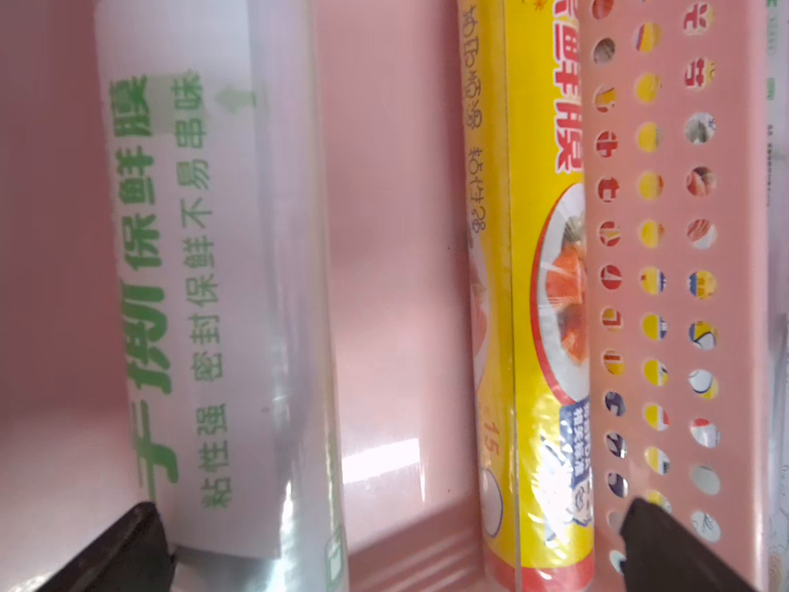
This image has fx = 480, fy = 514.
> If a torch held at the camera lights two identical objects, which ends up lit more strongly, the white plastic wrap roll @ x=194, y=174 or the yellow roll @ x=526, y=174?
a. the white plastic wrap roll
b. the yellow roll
a
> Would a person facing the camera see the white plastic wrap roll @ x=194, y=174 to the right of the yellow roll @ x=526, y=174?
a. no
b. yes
b
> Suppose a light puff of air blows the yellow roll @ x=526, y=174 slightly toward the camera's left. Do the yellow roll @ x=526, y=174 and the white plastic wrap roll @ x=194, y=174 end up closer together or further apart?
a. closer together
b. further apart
a
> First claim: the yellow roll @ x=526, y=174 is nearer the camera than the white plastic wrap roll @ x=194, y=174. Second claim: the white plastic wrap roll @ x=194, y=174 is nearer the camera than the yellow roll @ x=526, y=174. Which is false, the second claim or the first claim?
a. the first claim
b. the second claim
a
